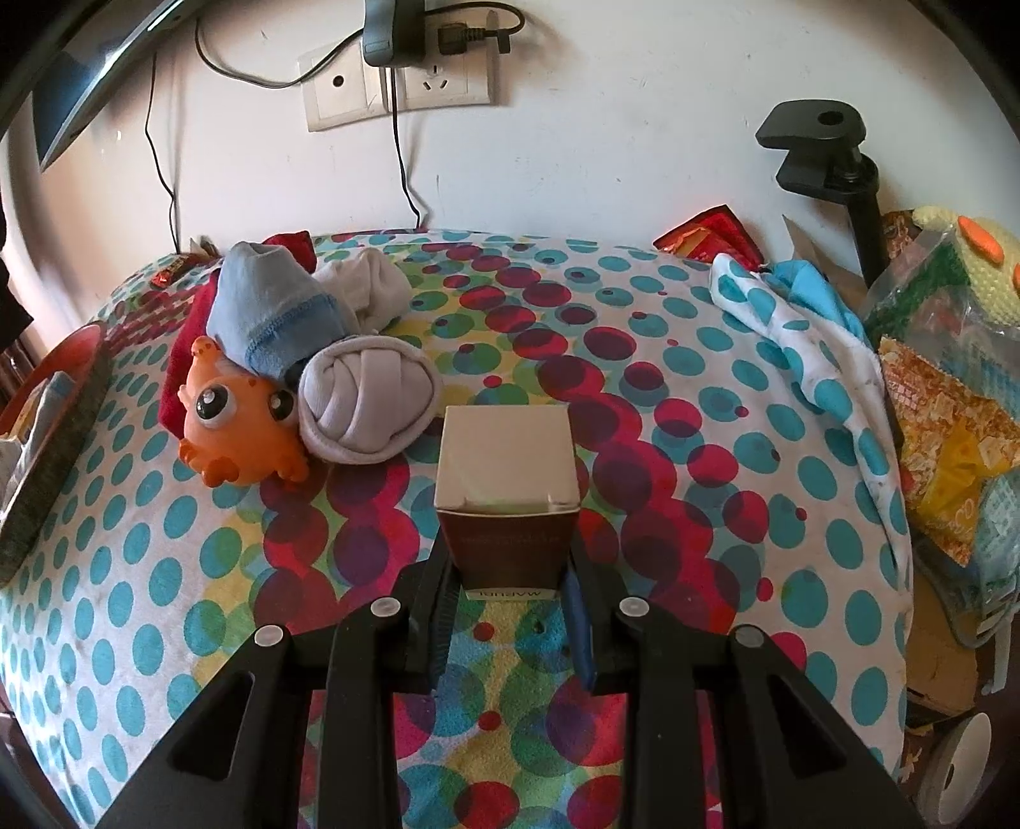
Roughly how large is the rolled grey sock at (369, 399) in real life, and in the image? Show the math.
Physical size ≈ 4.8 cm
Edge pixels: (369, 335), (369, 464)
Size in the image = 464 − 335 = 129 px
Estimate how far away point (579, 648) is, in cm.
7.4
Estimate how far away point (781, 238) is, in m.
0.236
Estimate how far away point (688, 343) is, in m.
0.199
